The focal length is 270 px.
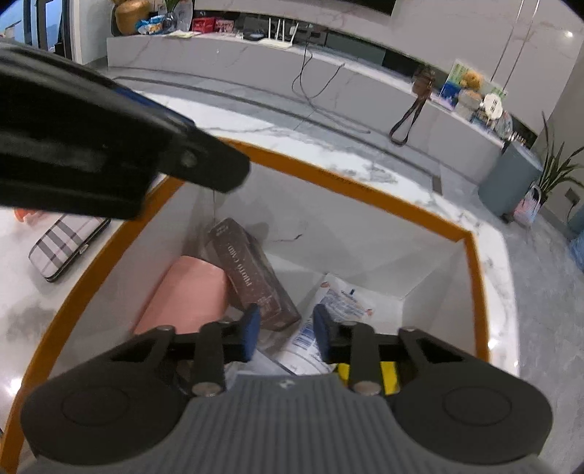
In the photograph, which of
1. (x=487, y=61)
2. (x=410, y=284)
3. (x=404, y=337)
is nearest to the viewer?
(x=404, y=337)

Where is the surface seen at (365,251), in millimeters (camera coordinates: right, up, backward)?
(68, -5, -232)

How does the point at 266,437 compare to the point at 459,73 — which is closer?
the point at 266,437

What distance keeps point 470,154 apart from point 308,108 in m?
1.003

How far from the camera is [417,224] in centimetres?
19.3

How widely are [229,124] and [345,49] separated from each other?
1487 mm

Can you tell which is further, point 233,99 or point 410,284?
point 233,99

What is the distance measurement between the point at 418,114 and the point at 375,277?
1.427 meters

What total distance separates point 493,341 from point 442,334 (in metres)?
0.174

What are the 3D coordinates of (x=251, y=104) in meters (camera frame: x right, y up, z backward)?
(-0.202, 0.792, -1.387)

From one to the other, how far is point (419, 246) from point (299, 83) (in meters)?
1.550

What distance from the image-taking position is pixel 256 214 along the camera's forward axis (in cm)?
23.9

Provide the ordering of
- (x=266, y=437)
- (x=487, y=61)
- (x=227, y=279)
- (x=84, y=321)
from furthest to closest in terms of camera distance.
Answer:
(x=487, y=61) > (x=227, y=279) > (x=84, y=321) > (x=266, y=437)

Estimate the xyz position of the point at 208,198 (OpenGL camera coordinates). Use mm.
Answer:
(-68, 41, -228)

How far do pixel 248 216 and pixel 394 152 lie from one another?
52.91 inches

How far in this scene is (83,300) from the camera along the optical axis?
0.106 metres

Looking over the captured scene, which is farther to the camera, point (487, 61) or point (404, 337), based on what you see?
point (487, 61)

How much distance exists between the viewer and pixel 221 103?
135.0cm

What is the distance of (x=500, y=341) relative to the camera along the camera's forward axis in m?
0.257

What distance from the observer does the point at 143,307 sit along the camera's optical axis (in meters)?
0.173

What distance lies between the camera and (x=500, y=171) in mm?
1119

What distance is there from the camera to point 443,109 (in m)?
1.197

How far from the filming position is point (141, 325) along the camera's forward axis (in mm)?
165
